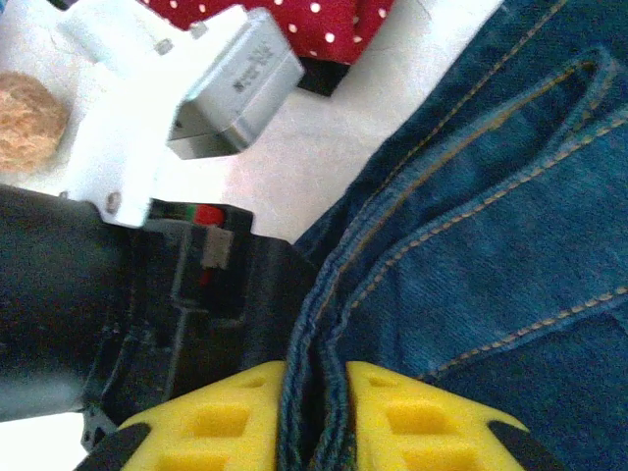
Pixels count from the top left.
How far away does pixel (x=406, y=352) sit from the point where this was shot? 141 mm
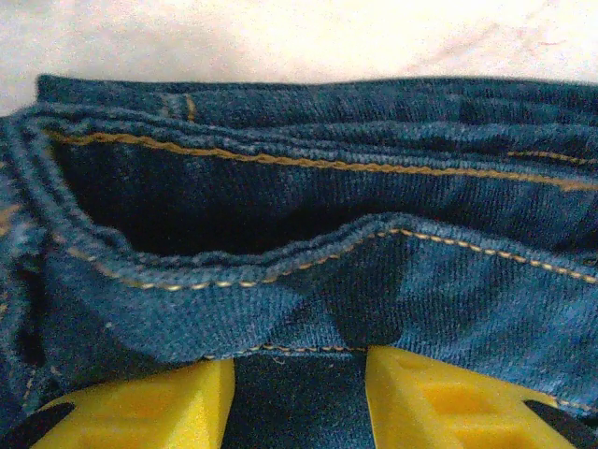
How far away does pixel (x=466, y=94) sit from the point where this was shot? 94 mm
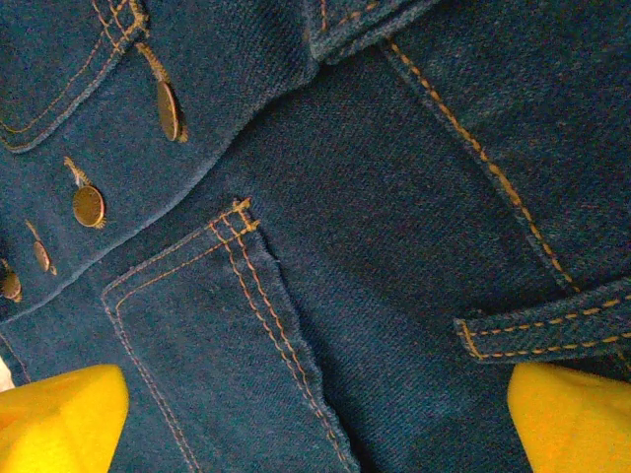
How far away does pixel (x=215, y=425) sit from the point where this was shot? 164 mm
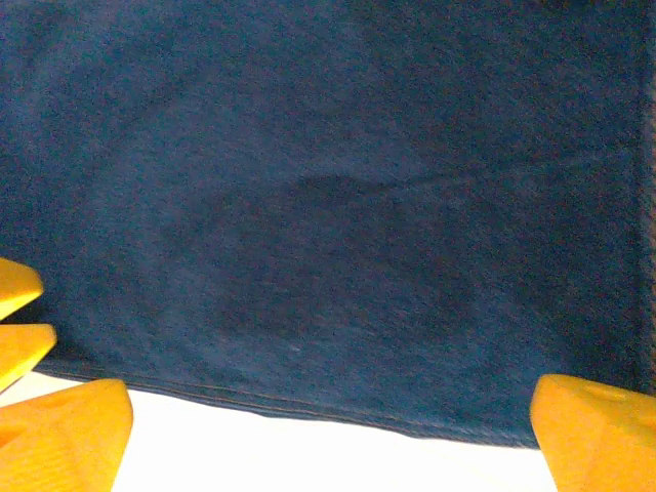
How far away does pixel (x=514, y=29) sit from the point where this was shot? 117 mm
